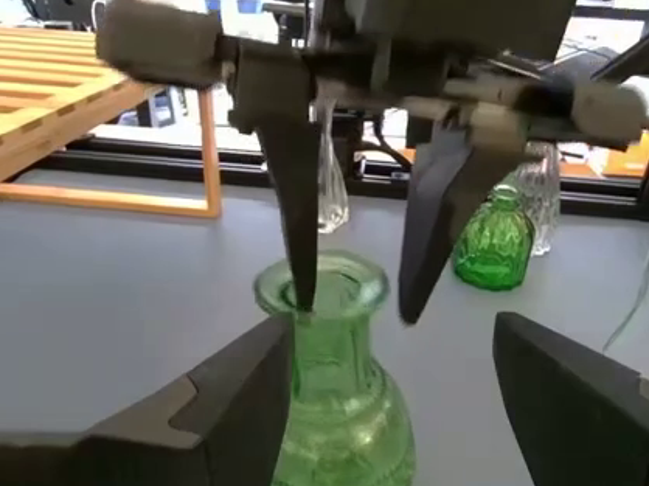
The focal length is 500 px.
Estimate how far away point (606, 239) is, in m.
0.515
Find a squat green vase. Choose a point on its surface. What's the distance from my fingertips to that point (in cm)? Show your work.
Where the fingertips would meet: at (392, 332), depth ≈ 11.0 cm
Squat green vase: at (491, 253), depth ≈ 41.4 cm
Ahead = object depth - fingertip depth = 41.4 - 11.0 = 30.4 cm
Right of the fingertips ≈ 10.9 cm
Down from the fingertips ≈ -1.1 cm
Total distance = √(ahead² + right² + down²) = √(30.4² + 10.9² + (-1.1)²) = 32.3 cm
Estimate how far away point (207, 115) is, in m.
0.464
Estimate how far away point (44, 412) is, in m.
0.290
